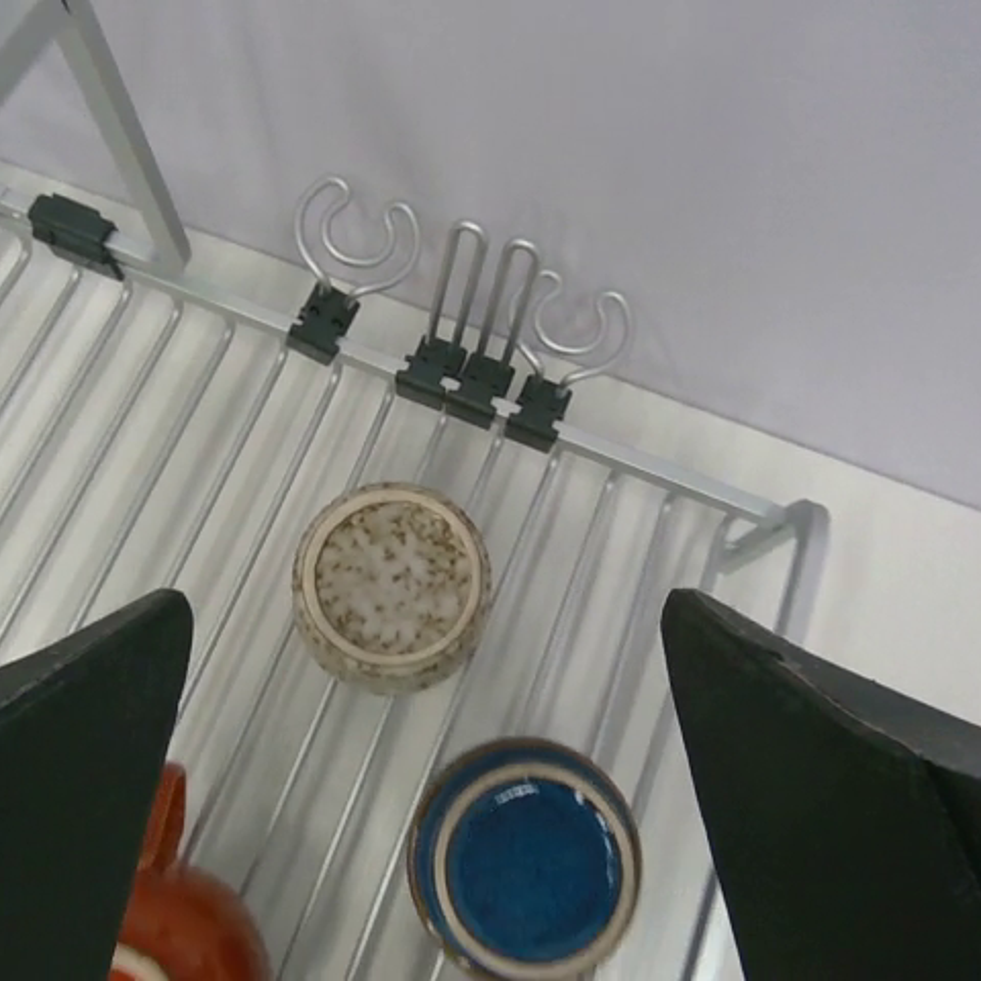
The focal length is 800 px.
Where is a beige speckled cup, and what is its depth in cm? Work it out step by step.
Location: (393, 567)
Endpoints: (391, 485), (391, 693)
Apparent size = 693 - 485 = 208 px
Actual size ≈ 6.9 cm
Distance = focal length * actual size / apparent size = 800 * 6.9 / 208 = 26.5 cm
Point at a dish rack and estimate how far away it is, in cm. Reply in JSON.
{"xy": [52, 430], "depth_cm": 35.1}
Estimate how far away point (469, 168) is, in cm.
27.7
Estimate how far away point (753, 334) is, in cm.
30.7
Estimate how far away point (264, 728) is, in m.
0.324
